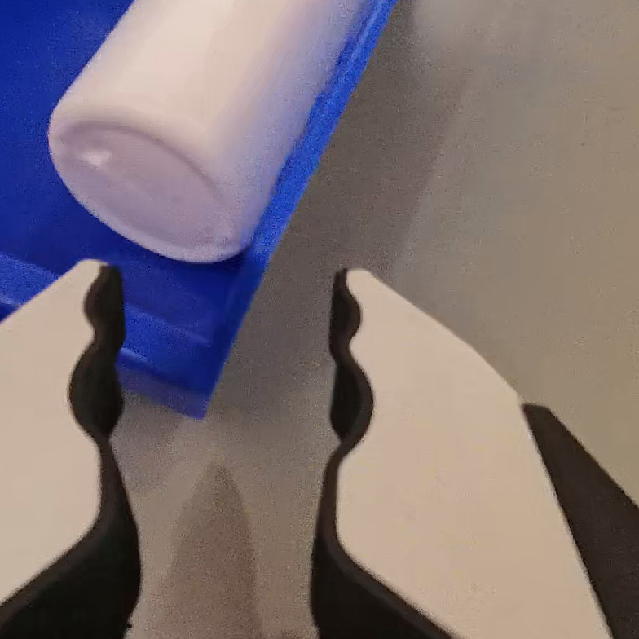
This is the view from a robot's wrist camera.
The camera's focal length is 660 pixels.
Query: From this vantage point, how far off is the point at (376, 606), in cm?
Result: ~6.8cm
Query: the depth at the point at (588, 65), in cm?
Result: ~30.6cm
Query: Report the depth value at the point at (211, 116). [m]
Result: ~0.176m
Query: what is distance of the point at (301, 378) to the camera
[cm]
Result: ~22.2cm
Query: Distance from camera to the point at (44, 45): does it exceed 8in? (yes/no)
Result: yes
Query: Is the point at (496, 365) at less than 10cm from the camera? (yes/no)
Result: no
